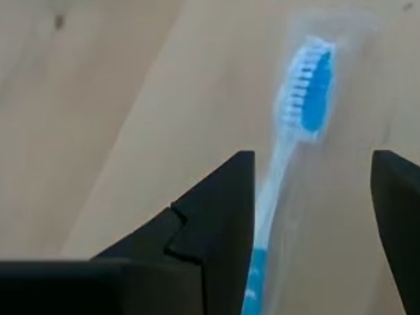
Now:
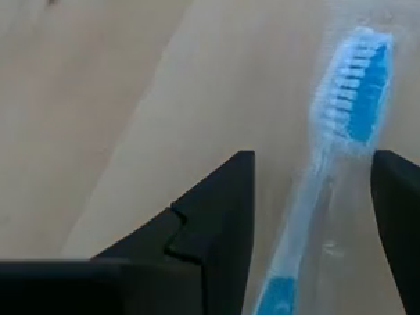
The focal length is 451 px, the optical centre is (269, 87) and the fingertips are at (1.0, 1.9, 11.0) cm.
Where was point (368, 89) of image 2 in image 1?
[315, 88]
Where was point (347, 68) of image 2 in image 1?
[300, 72]
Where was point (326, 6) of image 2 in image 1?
[287, 21]
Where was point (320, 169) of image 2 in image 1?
[282, 156]
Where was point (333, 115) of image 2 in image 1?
[289, 111]
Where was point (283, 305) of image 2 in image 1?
[253, 271]
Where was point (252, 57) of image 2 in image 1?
[226, 67]
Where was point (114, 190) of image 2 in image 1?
[111, 186]
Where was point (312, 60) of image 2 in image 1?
[275, 66]
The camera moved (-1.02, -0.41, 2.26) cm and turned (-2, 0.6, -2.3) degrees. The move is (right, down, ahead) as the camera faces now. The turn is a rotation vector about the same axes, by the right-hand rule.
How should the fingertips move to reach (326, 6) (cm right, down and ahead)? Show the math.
Match in image 1: (287, 21)
Lens distortion: small
Corrected for the turn = (287, 21) rotated by (2, -0.6, 2.3) degrees = (285, 6)
Parallax in x = 285 − 326 = -41 px
Pixels from centre = 285 − 269 = 16 px
Depth = (focal length × move right − pixels from centre × move ahead) / parallax = (451 × (-1.02) − 16 × 2.26) / (-41) = (-460.02 − 36.16) / (-41) = -496.18 / (-41) = 12.1 cm
Right of the camera = (x − centre x) × depth / focal length = (326 − 269) × 12.1 / 451 = 1.5 cm
Down from the camera = (y − centre y) × depth / focal length = (6 − 87) × 12.1 / 451 = -2.2 cm
Offset = (right, down, depth) − fingertips = (1.5, -2.2, 12.1) − (1.0, 1.9, 11.0) = (0.5, -4.1, 1.1) cm
Would closing now pinch that exact spot? no
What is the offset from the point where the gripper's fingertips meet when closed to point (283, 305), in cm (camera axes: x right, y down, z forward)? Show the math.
Match in image 1: (253, 271)
Lens distortion: small
Corrected for the turn = (253, 271) rotated by (2, -0.6, 2.3) degrees = (242, 252)
Parallax in y = 252 − 305 = -53 px
Pixels from centre = 252 − 87 = 165 px
Depth = (focal length × move down − pixels from centre × move ahead) / parallax = (451 × (-0.41) − 165 × 2.26) / (-53) = (-184.91 − 372.9) / (-53) = -557.81 / (-53) = 10.5 cm
Right of the camera = (x − centre x) × depth / focal length = (283 − 269) × 10.5 / 451 = 0.3 cm
Down from the camera = (y − centre y) × depth / focal length = (305 − 87) × 10.5 / 451 = 5.1 cm
Offset = (right, down, depth) − fingertips = (0.3, 5.1, 10.5) − (1.0, 1.9, 11.0) = (-0.7, 3.2, -0.5) cm
Would closing now pinch that exact spot? no
